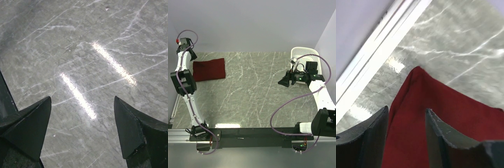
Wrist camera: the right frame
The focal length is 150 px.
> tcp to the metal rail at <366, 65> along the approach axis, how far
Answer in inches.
approx. 4 inches
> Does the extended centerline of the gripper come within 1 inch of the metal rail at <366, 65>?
nope
